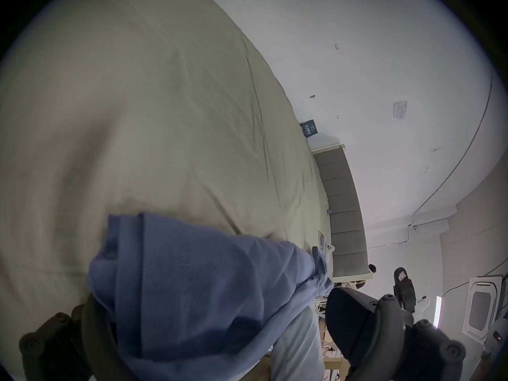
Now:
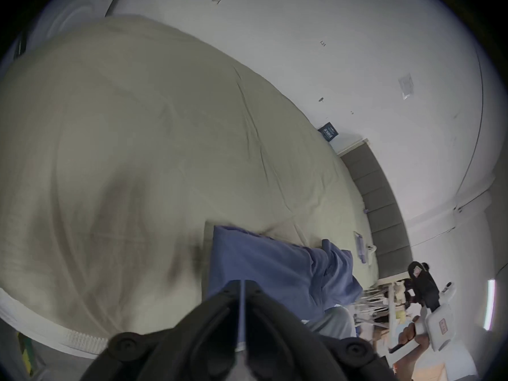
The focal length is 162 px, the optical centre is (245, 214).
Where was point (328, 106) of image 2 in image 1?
[318, 104]
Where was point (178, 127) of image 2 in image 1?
[188, 84]
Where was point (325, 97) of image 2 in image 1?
[317, 95]
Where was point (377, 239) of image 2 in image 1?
[336, 241]
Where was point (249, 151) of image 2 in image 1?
[254, 136]
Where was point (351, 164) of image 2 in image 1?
[322, 165]
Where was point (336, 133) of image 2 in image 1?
[315, 132]
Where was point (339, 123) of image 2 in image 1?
[322, 123]
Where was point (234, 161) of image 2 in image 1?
[241, 145]
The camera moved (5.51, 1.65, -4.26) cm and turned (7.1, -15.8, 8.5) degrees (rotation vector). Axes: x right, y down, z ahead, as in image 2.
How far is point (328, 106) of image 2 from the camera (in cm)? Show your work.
Same point in image 1: (318, 104)
Lens distortion: too large to triangulate
Estimated depth ~ 93.5 cm
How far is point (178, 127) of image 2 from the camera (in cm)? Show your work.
Same point in image 1: (188, 84)
Lens distortion: too large to triangulate
Estimated depth ~ 18.8 cm
